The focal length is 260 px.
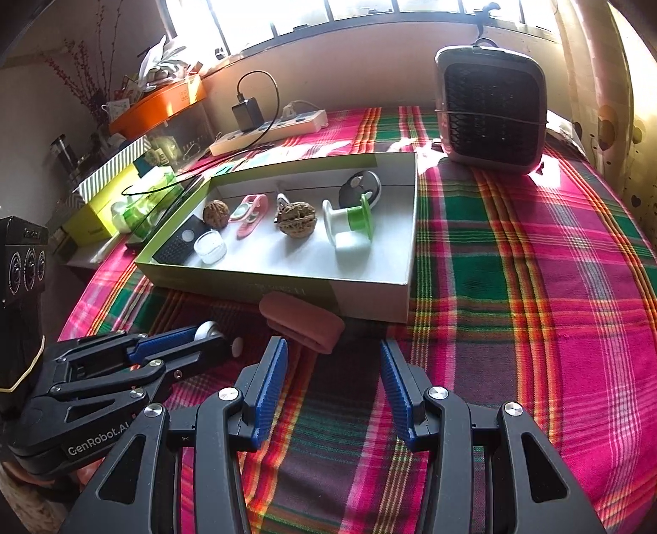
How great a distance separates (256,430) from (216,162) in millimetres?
516

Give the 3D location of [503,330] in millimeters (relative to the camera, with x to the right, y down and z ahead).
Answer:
(98, 35, 120)

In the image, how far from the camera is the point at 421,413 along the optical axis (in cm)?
6.9

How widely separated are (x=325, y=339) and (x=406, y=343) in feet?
0.145

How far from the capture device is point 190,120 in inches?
20.80

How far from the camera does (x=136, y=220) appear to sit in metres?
0.345

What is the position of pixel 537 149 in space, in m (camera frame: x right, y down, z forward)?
(0.199, -0.116, 0.172)

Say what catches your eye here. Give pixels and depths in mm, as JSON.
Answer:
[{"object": "plaid cloth", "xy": [544, 290], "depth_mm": 126}]

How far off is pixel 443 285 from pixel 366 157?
0.442 feet

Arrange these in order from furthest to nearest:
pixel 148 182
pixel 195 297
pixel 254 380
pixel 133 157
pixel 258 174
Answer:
pixel 133 157, pixel 148 182, pixel 258 174, pixel 195 297, pixel 254 380

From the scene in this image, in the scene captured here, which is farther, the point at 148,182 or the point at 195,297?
the point at 148,182

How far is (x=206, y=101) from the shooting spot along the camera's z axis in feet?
1.842

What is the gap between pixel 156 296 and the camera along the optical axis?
216 millimetres

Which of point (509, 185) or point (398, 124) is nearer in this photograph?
point (509, 185)

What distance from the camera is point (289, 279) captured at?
5.38 inches

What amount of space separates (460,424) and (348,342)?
0.288ft

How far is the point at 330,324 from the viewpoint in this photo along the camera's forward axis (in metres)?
0.133

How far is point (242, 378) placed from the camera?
0.282 ft
